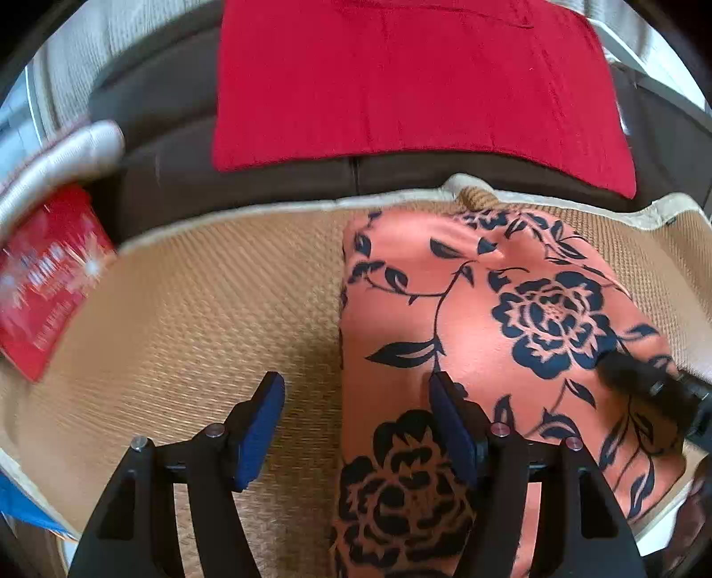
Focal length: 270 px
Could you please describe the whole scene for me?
An orange fabric item with a dark floral print rests on a woven tan cover, with black gripper fingers in front of it. Behind it is a dark, padded-looking backrest with a red cloth draped over it. A red patterned item sits at the left edge.
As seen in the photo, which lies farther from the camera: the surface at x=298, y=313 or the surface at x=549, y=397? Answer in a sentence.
The surface at x=298, y=313 is farther.
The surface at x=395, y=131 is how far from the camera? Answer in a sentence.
It's about 13.1 in away.
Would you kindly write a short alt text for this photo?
A robot gripper reaches toward a patterned fabric item on a woven tan surface.
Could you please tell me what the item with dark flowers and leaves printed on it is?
An orange floral cloth item, possibly a garment or cushion
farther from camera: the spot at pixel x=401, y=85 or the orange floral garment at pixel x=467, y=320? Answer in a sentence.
The spot at pixel x=401, y=85 is more distant.
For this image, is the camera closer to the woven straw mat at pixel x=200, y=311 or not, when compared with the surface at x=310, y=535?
No.
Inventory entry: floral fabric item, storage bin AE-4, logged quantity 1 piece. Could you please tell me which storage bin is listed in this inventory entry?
The storage bin listed is AE-4.
